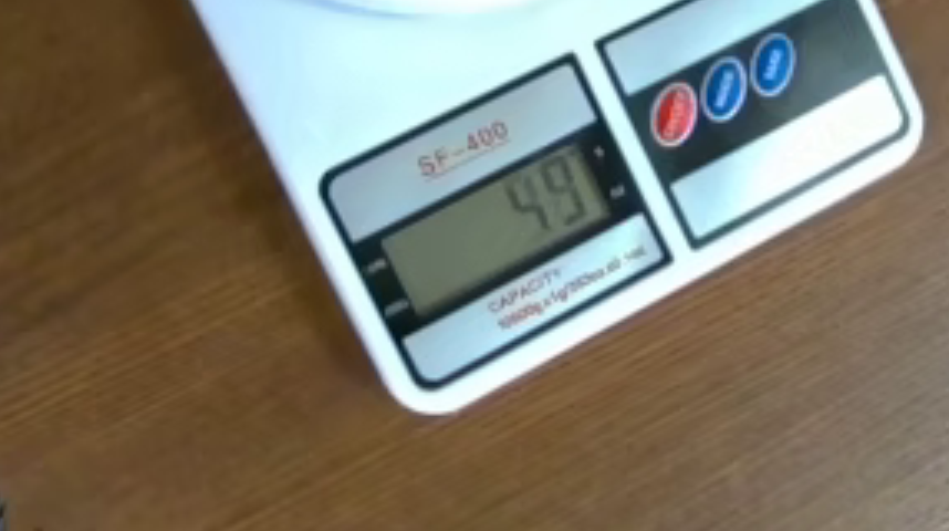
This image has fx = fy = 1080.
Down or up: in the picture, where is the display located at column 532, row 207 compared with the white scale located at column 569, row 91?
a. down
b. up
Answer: a.
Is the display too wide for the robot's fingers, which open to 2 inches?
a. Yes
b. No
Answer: b.
